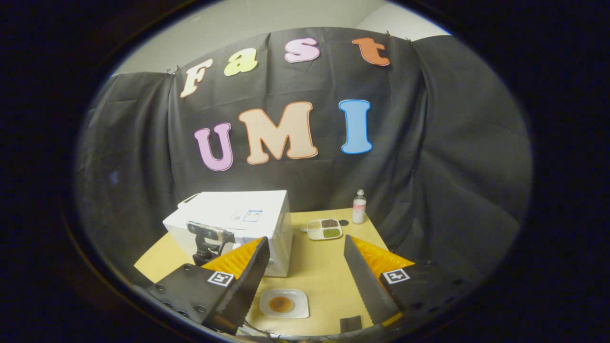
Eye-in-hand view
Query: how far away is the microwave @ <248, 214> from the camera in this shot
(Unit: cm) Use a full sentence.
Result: From the lens, the microwave @ <248, 214> is about 42.0 centimeters away.
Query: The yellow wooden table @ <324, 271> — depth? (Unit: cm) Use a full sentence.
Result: The yellow wooden table @ <324, 271> lies at roughly 42.5 centimeters from the camera.
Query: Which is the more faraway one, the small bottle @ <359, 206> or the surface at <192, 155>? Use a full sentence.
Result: When the small bottle @ <359, 206> and the surface at <192, 155> are compared by camera distance, the farther is the surface at <192, 155>.
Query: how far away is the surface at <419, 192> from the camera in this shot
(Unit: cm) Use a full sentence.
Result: The depth of the surface at <419, 192> is 71.3 centimeters.
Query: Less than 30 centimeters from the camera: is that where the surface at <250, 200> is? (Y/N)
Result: N
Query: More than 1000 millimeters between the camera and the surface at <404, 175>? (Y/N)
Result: N
